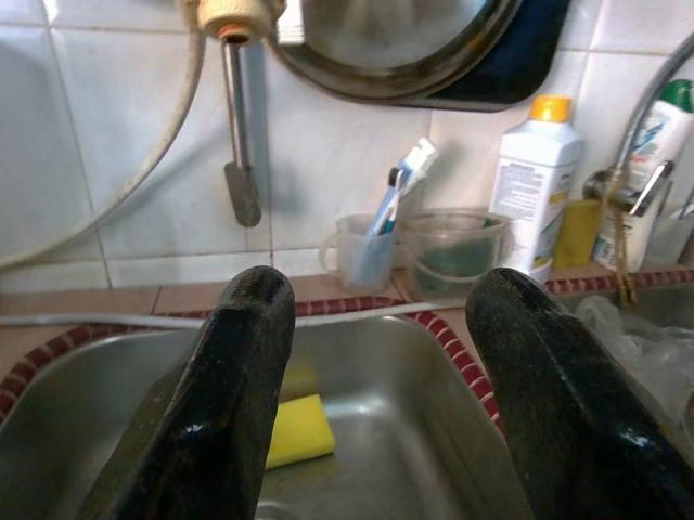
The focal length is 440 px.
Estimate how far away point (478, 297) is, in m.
0.103
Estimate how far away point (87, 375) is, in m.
0.421
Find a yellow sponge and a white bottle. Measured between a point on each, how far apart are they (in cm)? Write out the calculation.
Yellow sponge: pixel (301, 436), depth ~ 48.5 cm
White bottle: pixel (540, 151), depth ~ 45.4 cm
Gap across the image ~ 40.2 cm
Depth gap = 48.5 - 45.4 = 3.1 cm
Total distance = sqrt(gap across the image**2 + depth gap**2) = sqrt(40.2**2 + 3.1**2) = 40.3 cm
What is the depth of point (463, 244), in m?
0.457
